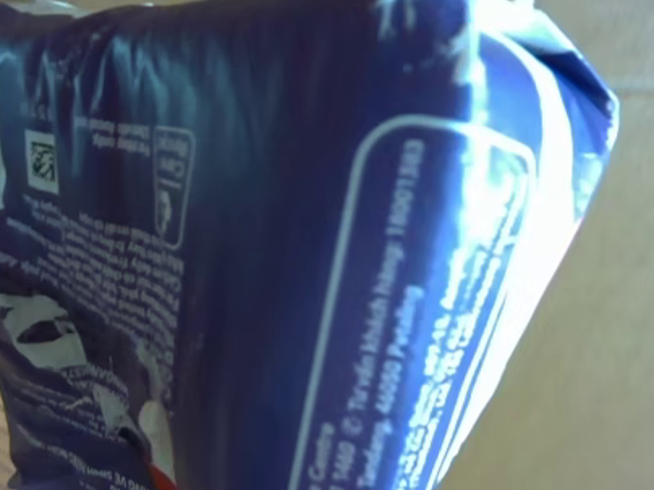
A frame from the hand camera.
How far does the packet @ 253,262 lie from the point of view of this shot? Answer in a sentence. From the viewpoint of this photo, the packet @ 253,262 is 6 cm away.
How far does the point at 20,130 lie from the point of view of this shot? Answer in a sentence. From the viewpoint of this photo, the point at 20,130 is 9 cm away.
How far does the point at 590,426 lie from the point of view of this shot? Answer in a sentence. From the viewpoint of this photo, the point at 590,426 is 39 cm away.
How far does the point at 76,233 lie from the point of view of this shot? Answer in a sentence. From the viewpoint of this photo, the point at 76,233 is 9 cm away.
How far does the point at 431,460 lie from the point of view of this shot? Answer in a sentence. From the viewpoint of this photo, the point at 431,460 is 6 cm away.
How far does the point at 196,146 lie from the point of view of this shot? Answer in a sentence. From the viewpoint of this photo, the point at 196,146 is 7 cm away.
